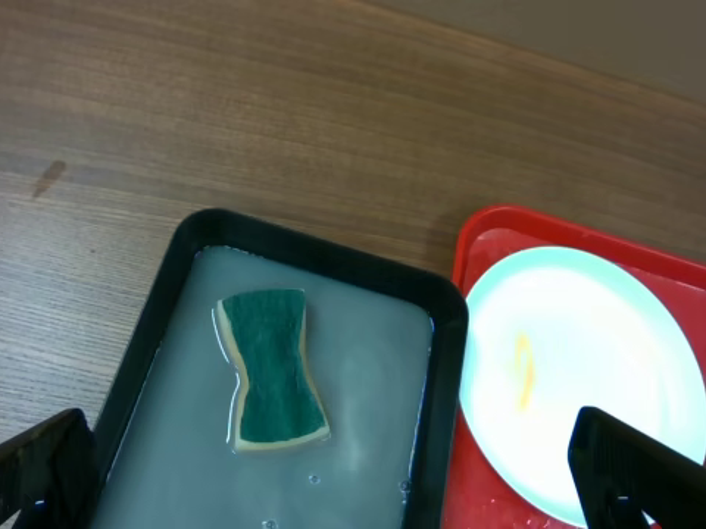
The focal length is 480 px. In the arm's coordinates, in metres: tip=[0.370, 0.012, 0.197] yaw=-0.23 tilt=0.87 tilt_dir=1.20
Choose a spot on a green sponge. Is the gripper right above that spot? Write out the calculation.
Green sponge: pixel (278, 418)
Where the gripper would land: (270, 456)
Offset right in the image ≈ 0.002 m
Offset up in the image ≈ 0.020 m
Image right, in the arm's axes = (cos(yaw), sin(yaw)) = (cos(-0.23), sin(-0.23)) = (0.974, -0.228)
Image up, in the arm's axes = (-sin(yaw), cos(yaw)) = (0.228, 0.974)
Move = offset right · image right + offset up · image up = 0.002 · (0.974, -0.228) + 0.020 · (0.228, 0.974) = (0.007, 0.019) m
New position = tip + move = (0.370, 0.012) + (0.007, 0.019) = (0.377, 0.031) m
Length of the move = √(0.007² + 0.019²) = 0.02025 m
Lined up (within 0.02 m)? 0.02025 ≥ 0.02, so no
